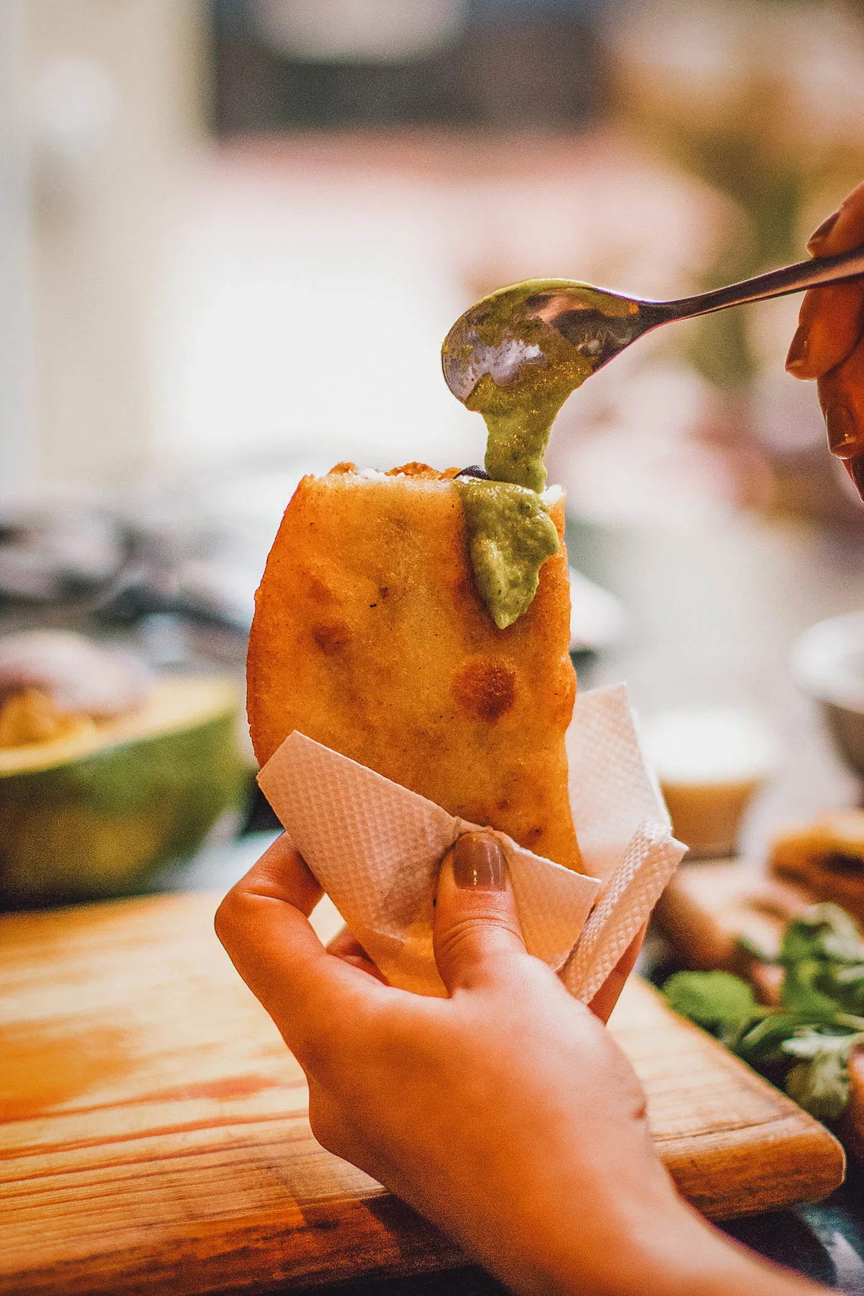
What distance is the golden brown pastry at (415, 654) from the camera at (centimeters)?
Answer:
41.9
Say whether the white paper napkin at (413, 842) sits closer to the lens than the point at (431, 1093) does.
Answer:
no
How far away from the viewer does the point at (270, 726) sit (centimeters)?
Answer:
41.4
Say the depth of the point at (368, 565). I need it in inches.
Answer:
16.4
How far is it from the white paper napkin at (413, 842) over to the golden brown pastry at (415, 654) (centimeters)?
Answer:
5.0
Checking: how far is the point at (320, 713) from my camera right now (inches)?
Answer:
16.4
